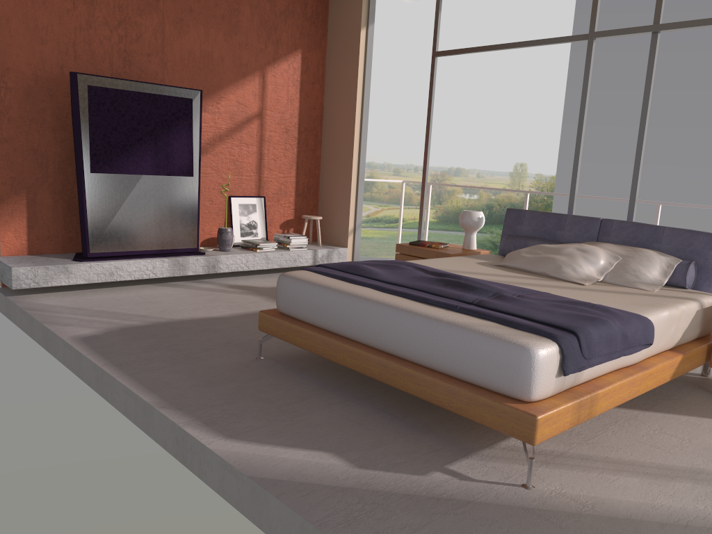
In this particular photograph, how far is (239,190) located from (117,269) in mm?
1810

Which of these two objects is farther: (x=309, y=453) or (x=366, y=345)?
(x=366, y=345)

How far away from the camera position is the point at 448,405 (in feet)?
9.04

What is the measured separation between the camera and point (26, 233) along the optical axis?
5.42 meters

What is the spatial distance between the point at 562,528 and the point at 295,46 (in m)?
6.05

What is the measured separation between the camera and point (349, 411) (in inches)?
123

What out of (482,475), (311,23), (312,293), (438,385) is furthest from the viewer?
(311,23)

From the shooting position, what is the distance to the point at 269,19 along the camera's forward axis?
670 centimetres

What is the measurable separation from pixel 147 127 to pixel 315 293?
301 centimetres

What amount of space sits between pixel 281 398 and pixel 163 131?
340 cm

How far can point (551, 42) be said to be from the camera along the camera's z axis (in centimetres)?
533

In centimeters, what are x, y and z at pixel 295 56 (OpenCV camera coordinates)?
(-68, -239, 701)

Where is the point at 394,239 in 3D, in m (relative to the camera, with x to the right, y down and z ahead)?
(1.53, -1.09, 24.38)

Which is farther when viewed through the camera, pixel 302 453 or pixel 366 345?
pixel 366 345

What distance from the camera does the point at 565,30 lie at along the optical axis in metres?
23.4

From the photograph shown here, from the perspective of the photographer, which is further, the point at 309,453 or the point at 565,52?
the point at 565,52

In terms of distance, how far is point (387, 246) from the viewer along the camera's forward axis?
2441 centimetres

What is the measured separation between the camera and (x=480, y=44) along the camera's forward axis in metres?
23.3

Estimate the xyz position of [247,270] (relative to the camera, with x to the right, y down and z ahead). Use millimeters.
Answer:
(-1119, 32, 6343)

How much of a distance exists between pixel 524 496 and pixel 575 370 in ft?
1.97

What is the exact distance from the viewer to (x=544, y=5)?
23188 millimetres

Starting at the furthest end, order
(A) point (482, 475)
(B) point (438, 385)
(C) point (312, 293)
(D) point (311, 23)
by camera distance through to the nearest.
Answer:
(D) point (311, 23) → (C) point (312, 293) → (B) point (438, 385) → (A) point (482, 475)

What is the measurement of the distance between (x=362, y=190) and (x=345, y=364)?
421 centimetres
